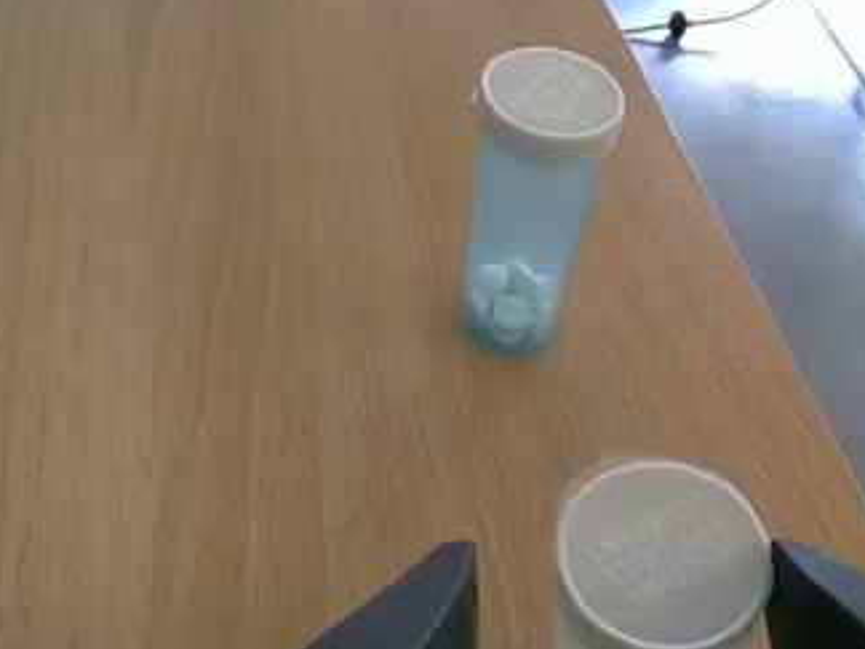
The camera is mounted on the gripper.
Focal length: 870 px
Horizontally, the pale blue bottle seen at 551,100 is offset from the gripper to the left.
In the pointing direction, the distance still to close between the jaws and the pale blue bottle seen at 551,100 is 6.4 cm.
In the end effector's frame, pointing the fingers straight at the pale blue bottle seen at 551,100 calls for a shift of 1.1 cm left and 5.6 cm up.
